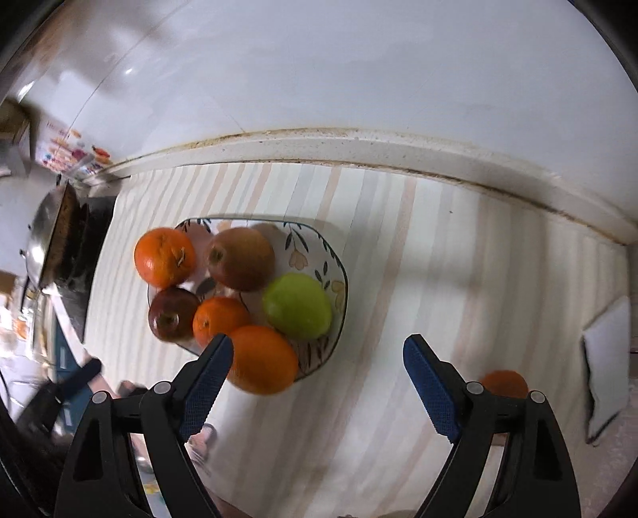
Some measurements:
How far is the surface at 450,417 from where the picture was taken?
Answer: 2.4 in
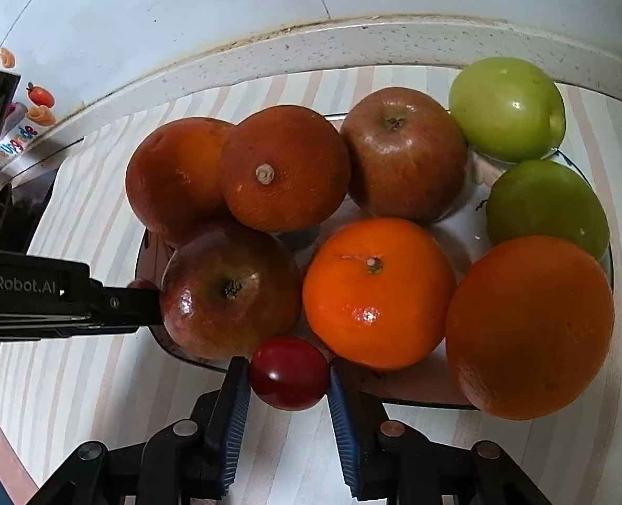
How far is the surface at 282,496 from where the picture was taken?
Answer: 5.1 in
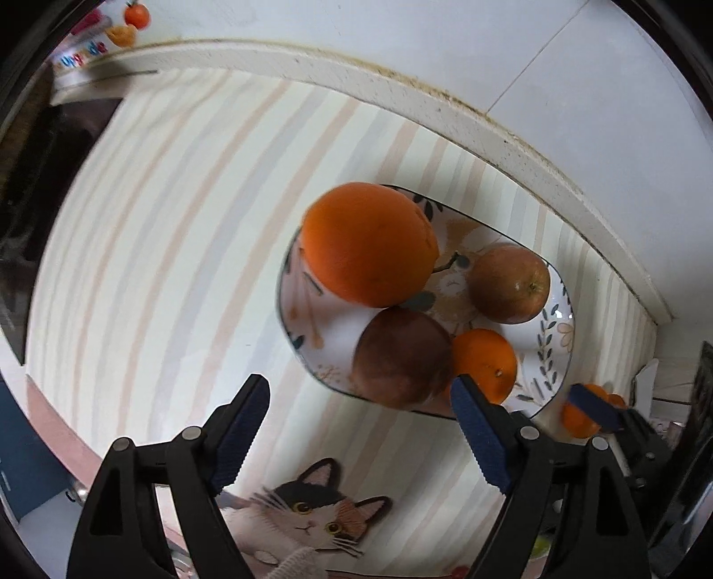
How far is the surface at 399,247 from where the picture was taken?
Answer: 5.2 in
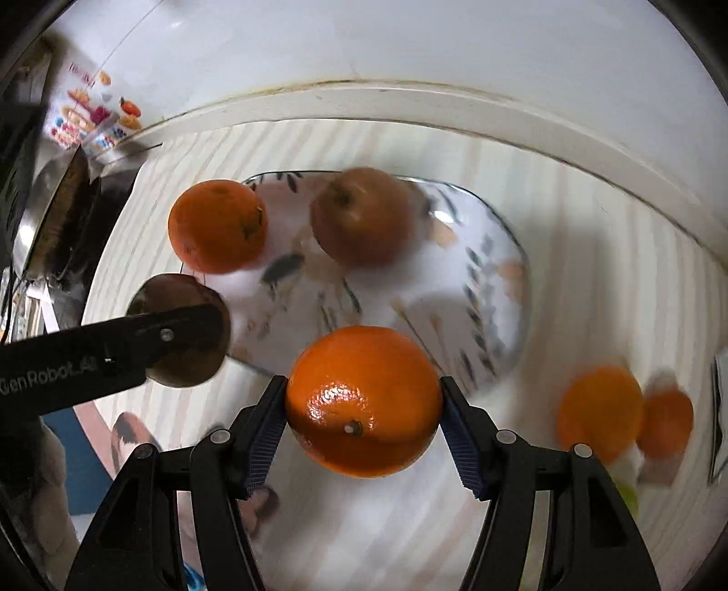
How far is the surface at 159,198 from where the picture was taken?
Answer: 11.9 in
